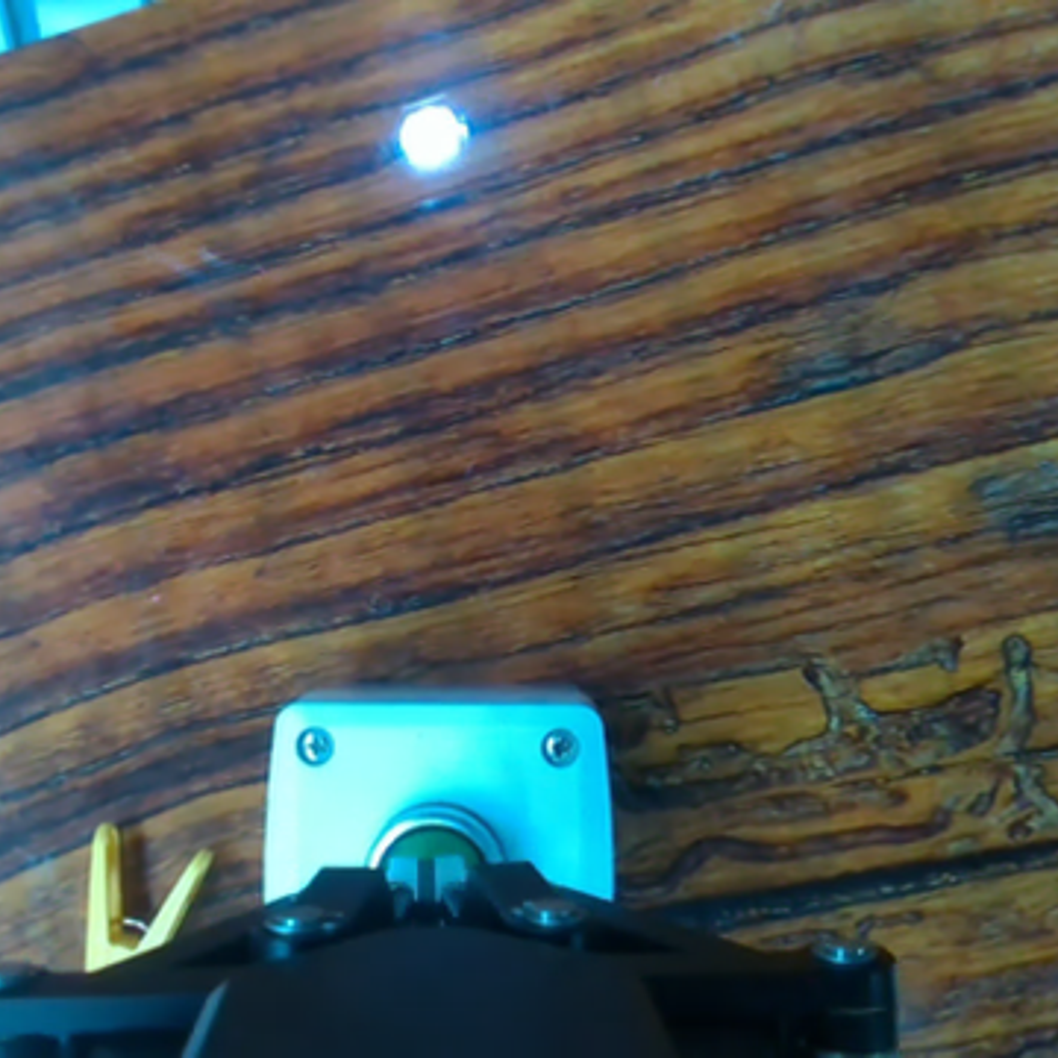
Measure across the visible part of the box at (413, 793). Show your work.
Physical size ≈ 7.3 cm
Edge pixels: (265, 795), (608, 792)
Apparent size = √((608 - 265)² + (795 - 792)²) = 343 px
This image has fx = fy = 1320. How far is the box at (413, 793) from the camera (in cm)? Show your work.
Depth = focal length × physical size / apparent size = 1320 × 7.3 / 343 = 28.1 cm
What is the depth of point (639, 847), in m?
0.352
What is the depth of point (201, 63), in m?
0.372
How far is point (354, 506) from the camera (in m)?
0.362
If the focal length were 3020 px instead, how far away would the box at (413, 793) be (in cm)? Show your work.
Depth = focal length × physical size / apparent size = 3020 × 7.3 / 343 = 64.3 cm
